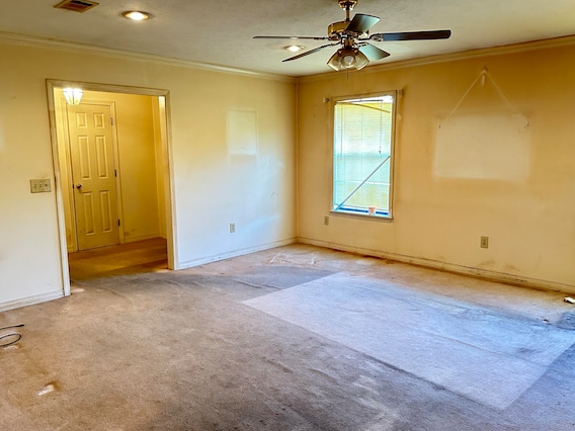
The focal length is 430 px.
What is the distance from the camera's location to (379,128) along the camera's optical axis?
17.7 ft

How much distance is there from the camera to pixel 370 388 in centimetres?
251

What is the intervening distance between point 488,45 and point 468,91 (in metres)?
0.50

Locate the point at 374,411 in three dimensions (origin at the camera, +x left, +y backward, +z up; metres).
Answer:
(-0.46, -2.29, -1.04)

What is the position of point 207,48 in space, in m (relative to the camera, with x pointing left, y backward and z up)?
(0.78, -4.20, 1.62)

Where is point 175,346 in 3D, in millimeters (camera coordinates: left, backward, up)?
(787, -3050, -923)

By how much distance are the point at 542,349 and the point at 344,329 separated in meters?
1.35

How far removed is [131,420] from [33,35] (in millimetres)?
3247

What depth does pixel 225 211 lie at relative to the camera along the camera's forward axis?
5465mm

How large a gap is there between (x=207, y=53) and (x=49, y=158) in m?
1.83

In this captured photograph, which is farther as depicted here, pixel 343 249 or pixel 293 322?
pixel 343 249

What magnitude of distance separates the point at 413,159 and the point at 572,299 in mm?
2138

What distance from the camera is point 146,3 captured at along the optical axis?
2.87 metres

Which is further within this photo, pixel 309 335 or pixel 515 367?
pixel 309 335

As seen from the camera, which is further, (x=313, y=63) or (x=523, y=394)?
(x=313, y=63)

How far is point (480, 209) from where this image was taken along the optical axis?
4.60 meters

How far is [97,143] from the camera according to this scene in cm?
611

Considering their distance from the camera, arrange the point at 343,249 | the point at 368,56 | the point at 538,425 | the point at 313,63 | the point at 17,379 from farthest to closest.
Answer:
the point at 343,249
the point at 313,63
the point at 368,56
the point at 17,379
the point at 538,425

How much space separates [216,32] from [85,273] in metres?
3.03

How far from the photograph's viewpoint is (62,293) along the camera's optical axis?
413 centimetres

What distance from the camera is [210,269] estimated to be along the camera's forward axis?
5.02 m

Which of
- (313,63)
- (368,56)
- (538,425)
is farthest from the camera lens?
(313,63)

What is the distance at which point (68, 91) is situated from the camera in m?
4.86
